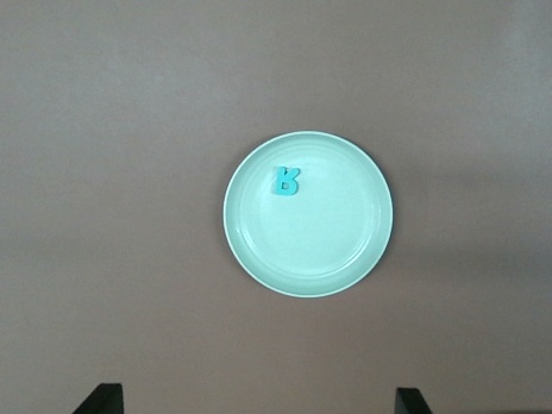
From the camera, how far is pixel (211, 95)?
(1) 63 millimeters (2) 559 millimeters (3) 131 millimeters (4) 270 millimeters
2
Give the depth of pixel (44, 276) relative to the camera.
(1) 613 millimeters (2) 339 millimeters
1
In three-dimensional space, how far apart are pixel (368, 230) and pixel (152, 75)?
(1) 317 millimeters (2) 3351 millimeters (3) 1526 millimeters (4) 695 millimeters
1
